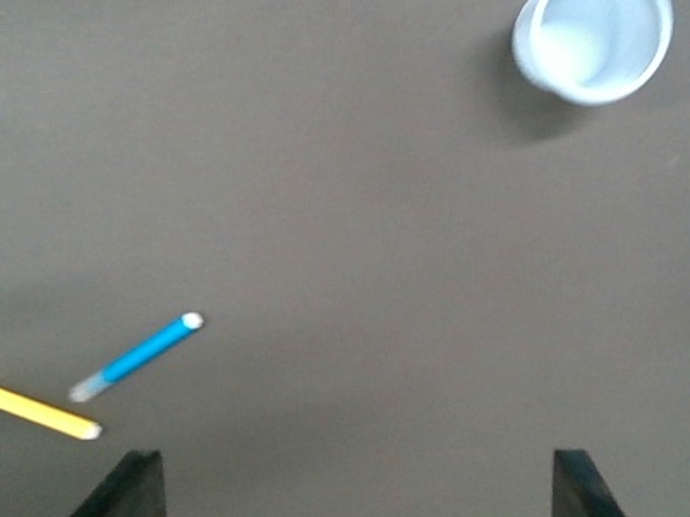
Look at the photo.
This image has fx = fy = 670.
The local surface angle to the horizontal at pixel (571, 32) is 5°.
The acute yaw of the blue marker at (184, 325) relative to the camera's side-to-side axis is 34°.
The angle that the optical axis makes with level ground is 75°.
